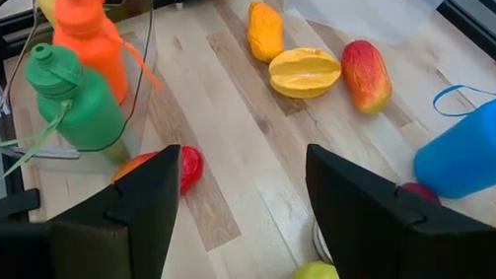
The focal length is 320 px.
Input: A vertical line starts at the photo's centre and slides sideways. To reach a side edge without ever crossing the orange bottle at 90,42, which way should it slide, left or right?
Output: right
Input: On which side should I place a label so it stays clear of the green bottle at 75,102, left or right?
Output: right
